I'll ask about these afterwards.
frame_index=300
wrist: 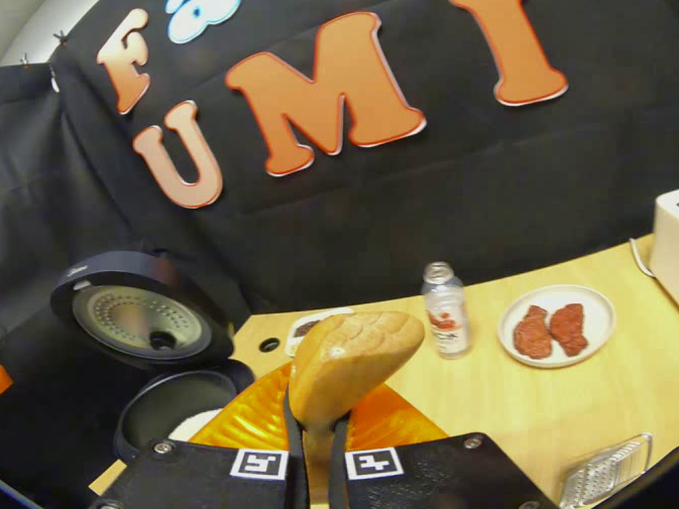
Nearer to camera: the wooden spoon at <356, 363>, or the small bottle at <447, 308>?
wooden spoon

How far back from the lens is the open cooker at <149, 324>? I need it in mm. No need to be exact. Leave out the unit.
385

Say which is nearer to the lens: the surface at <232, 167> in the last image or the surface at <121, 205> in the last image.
surface at <232, 167> in the last image

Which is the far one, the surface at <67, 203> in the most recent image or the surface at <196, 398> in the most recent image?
surface at <67, 203> in the most recent image

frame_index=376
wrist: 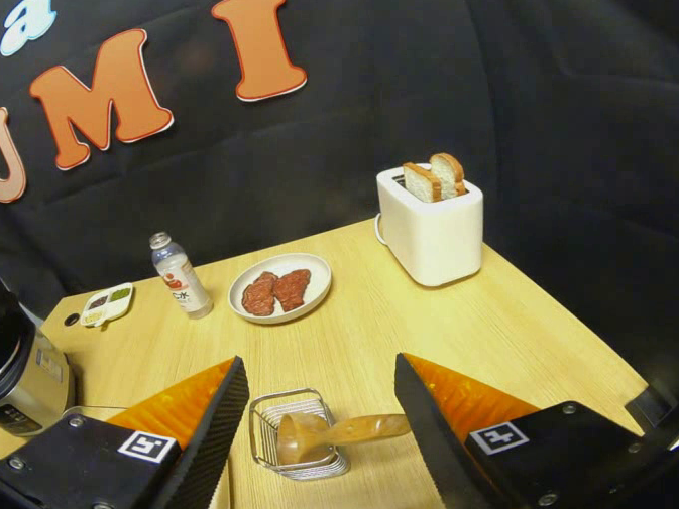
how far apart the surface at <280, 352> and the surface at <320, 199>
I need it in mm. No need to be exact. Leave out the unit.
450

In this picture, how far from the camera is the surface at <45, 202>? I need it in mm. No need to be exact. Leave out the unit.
609

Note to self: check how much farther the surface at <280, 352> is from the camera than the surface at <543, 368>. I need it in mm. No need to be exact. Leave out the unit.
144

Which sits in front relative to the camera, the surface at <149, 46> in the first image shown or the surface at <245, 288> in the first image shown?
surface at <149, 46> in the first image shown

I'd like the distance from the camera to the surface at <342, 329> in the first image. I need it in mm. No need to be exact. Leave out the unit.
98

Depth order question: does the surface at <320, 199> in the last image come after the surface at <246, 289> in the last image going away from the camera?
Yes

